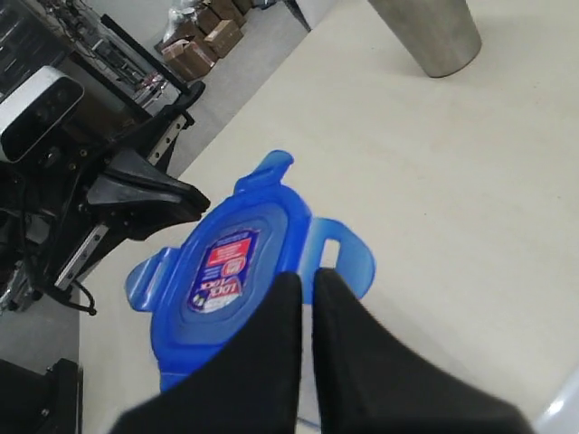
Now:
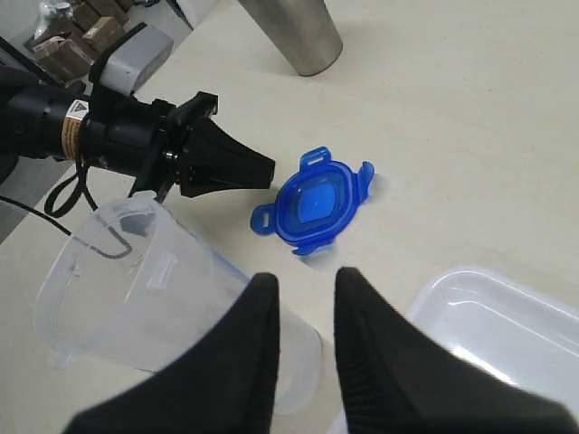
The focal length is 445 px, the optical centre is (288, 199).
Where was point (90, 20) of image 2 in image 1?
[212, 23]
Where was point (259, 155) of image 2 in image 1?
moved
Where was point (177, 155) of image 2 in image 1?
moved
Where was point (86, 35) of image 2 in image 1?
[207, 38]
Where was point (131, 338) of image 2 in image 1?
hidden
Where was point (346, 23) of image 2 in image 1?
[485, 19]
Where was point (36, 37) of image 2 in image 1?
[165, 40]
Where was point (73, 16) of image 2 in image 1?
[197, 20]
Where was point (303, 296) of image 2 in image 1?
[427, 331]
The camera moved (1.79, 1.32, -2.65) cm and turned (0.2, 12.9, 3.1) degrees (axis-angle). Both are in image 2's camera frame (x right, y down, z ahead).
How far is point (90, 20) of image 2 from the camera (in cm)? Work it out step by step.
Match in image 1: (212, 23)
Lens distortion: small
With the camera's turn undone = (212, 23) rotated by (-0.2, -12.9, -3.1) degrees = (93, 20)
Parallax in x = 93 - 90 = 3 px, too small to triangulate
Depth by eye ≈ 345.4 cm
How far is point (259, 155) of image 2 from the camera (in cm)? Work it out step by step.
Match in image 1: it moved, so can't triangulate
Depth by eye ≈ 37.1 cm
